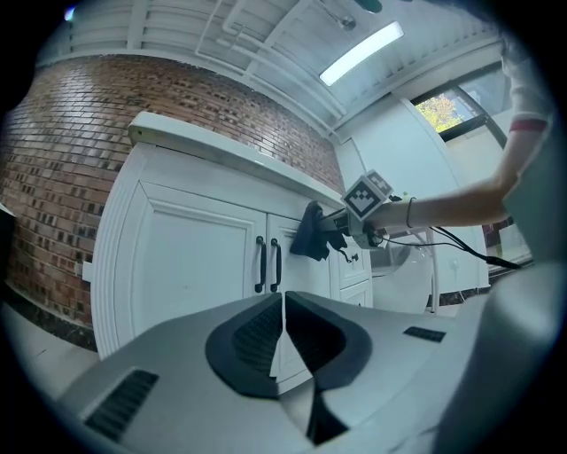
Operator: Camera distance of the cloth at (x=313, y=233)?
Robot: Approximately 34.9 cm.
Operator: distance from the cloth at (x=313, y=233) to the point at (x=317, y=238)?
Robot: Approximately 2.2 cm.
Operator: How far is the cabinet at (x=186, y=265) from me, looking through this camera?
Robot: Approximately 20.9 cm.
